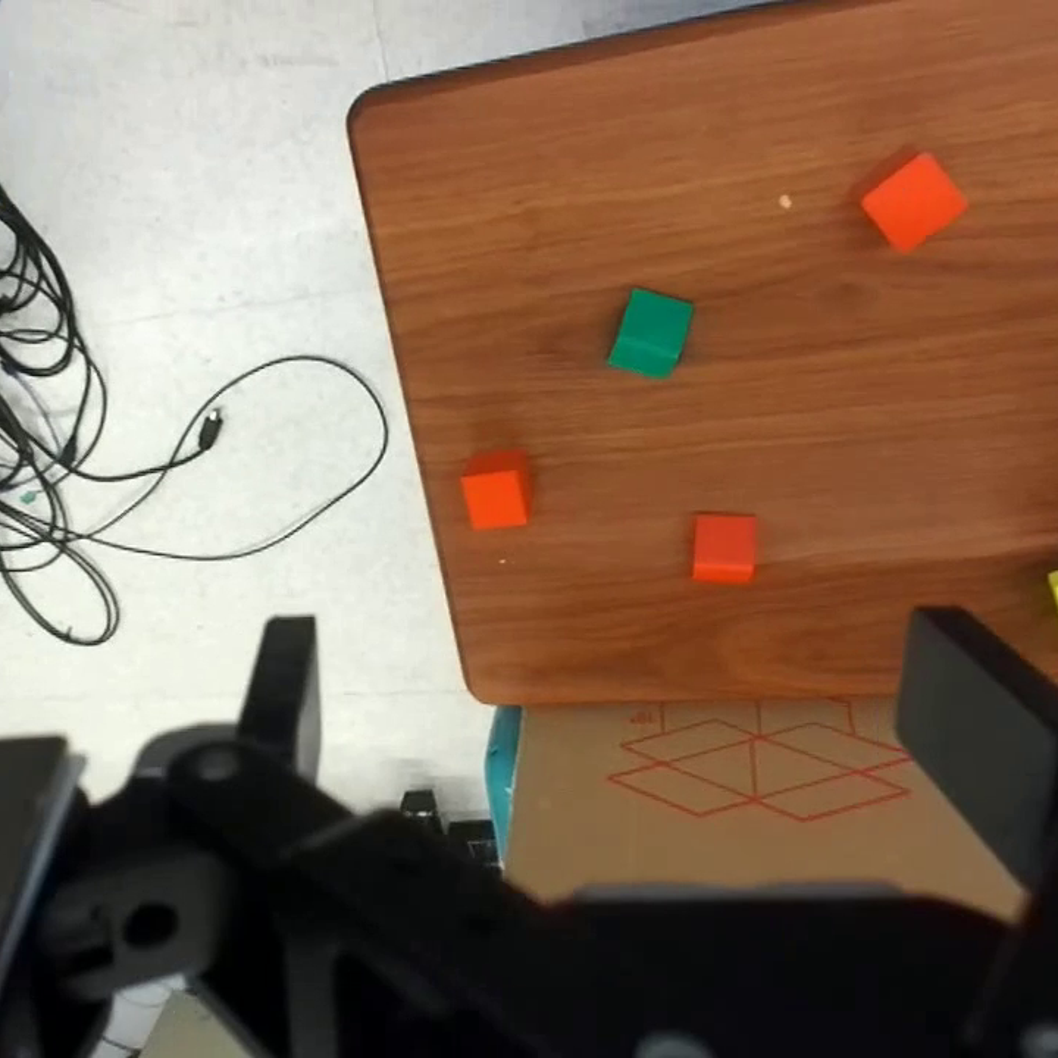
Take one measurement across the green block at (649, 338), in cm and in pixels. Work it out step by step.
Real size ≈ 3.8 cm
Opposite edges: (638, 373), (664, 295)
Size in the image = √((664 − 638)² + (373 − 295)²) = 82 px
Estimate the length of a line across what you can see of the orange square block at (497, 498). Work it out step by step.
Real size ≈ 3.9 cm
Opposite edges: (491, 452), (501, 528)
Size in the image = √((501 − 491)² + (528 − 452)²) = 77 px
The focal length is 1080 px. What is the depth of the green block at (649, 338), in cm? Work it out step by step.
Depth = focal length × real size / size in the image = 1080 × 3.8 / 82 = 50.0 cm
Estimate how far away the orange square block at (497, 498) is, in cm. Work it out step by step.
Depth = focal length × real size / size in the image = 1080 × 3.9 / 77 = 54.7 cm
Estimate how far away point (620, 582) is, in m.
0.58
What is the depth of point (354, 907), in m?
0.09
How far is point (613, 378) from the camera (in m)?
0.53
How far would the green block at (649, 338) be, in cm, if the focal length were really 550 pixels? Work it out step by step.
Depth = focal length × real size / size in the image = 550 × 3.8 / 82 = 25.5 cm
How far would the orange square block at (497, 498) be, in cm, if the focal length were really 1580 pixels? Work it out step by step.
Depth = focal length × real size / size in the image = 1580 × 3.9 / 77 = 80.0 cm
